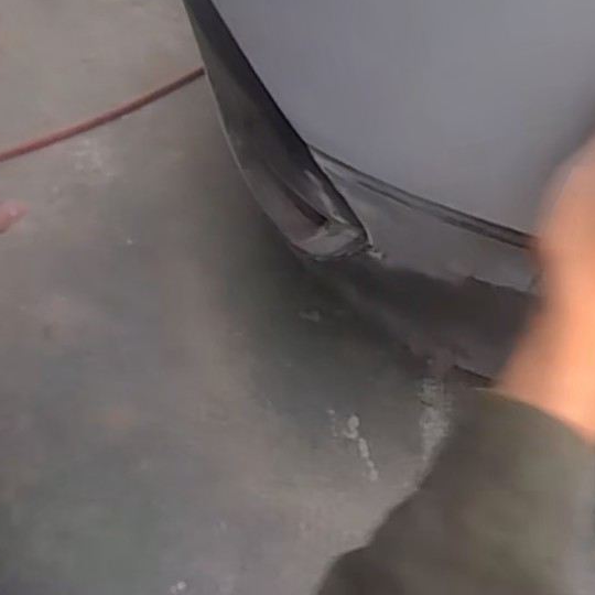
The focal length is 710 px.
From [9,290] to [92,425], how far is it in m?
0.268

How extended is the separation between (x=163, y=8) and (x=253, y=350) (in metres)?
0.899

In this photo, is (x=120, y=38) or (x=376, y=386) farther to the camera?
(x=120, y=38)

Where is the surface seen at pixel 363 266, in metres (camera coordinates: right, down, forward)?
(0.048, -0.023, 0.522)

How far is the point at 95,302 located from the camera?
1.091 m

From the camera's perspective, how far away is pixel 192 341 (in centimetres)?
106.4

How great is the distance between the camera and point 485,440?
0.295 m

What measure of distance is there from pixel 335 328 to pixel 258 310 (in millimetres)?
123

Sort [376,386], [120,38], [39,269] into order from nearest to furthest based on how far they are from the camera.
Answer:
[376,386]
[39,269]
[120,38]

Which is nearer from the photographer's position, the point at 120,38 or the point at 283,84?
the point at 283,84

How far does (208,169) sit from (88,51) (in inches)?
17.45

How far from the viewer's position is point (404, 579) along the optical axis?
0.283 meters

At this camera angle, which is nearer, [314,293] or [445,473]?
[445,473]

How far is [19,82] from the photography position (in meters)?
1.411

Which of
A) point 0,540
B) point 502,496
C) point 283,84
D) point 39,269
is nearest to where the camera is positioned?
point 502,496

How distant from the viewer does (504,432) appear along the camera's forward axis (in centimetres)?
29.2

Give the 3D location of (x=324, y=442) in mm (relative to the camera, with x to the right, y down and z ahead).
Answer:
(37, 197, 975)

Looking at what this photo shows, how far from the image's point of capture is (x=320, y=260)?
1.892 feet

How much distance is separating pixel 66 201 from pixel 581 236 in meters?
1.045

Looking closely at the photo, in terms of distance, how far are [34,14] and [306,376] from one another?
3.594ft

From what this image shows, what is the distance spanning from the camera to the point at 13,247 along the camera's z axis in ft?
3.724

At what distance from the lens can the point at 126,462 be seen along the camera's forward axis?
37.49 inches

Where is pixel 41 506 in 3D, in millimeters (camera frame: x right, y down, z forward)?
(-324, 264, 906)
